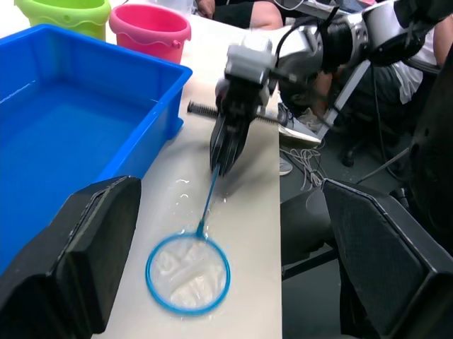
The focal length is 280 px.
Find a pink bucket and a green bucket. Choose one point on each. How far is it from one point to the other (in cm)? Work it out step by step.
Pink bucket: pixel (156, 37), depth ≈ 35.6 cm
Green bucket: pixel (85, 17), depth ≈ 35.5 cm
Difference in the image plane ≈ 9.5 cm
Depth difference = 35.6 − 35.5 = 0.1 cm
Distance = √(difference in the image plane² + depth difference²) = √(9.5² + 0.1²) = 9.5 cm
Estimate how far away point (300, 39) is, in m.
0.32
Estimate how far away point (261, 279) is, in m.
0.26
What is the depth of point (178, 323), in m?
0.21
